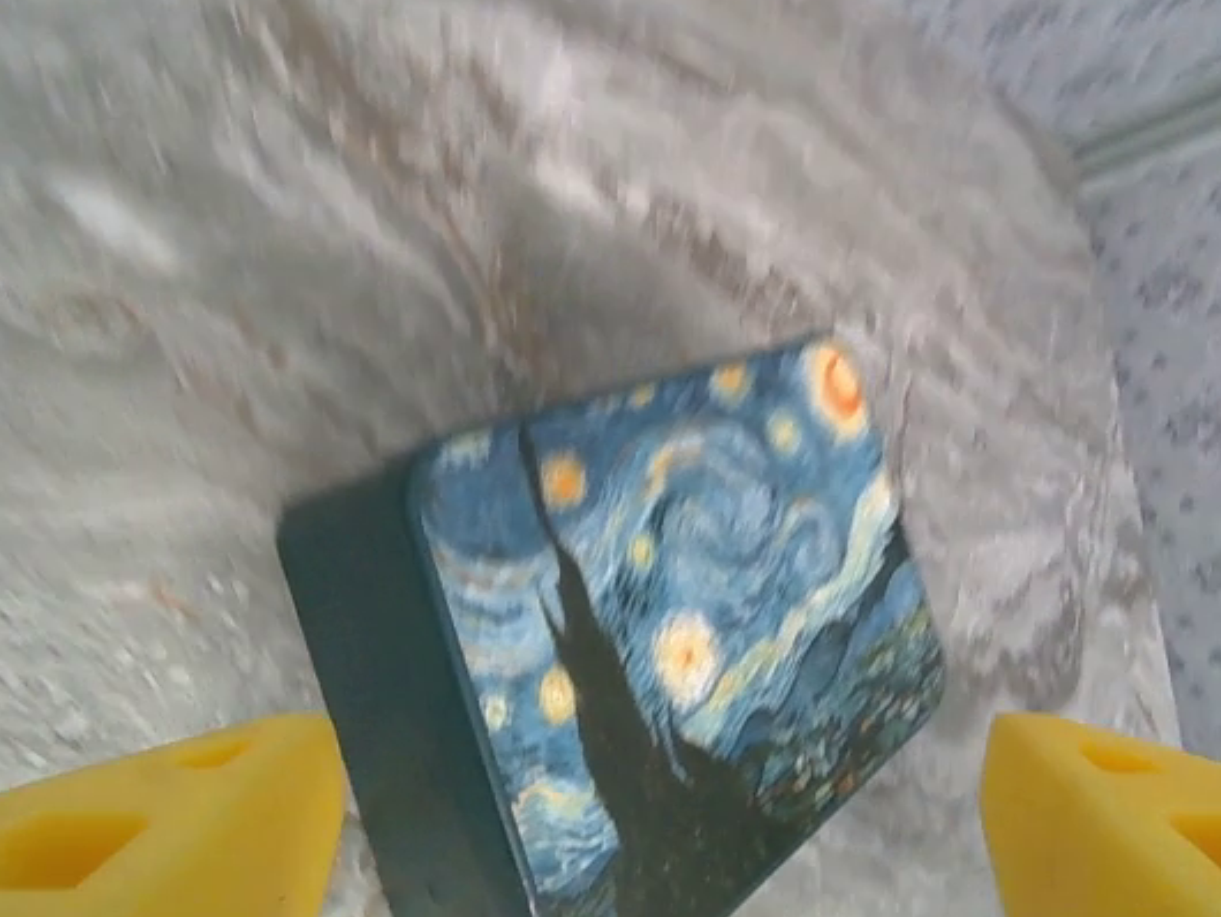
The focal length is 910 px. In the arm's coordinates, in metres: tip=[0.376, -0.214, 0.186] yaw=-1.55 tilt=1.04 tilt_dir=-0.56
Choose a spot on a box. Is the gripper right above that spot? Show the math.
Box: at (685, 655)
Spot straight below the gripper: (171, 762)
Gap right in the image ≈ 0.094 m
Gap up in the image ≈ 0.026 m
Image right, in the arm's axes = (cos(yaw), sin(yaw)) = (cos(-1.55), sin(-1.55)) = (0.021, -1.000)
Image up, in the arm's axes = (-sin(yaw), cos(yaw)) = (1.000, 0.021)
Move = gap right × image right + gap up × image up = 0.094 × (0.021, -1.000) + 0.026 × (1.000, 0.021) = (0.028, -0.093) m
Goal = tip + move = (0.376, -0.214) + (0.028, -0.093) = (0.404, -0.307) m
Length of the move = √(0.028² + (-0.093)²) = 0.097 m
Lined up (within 0.02 m)? 0.097 ≥ 0.02, so no
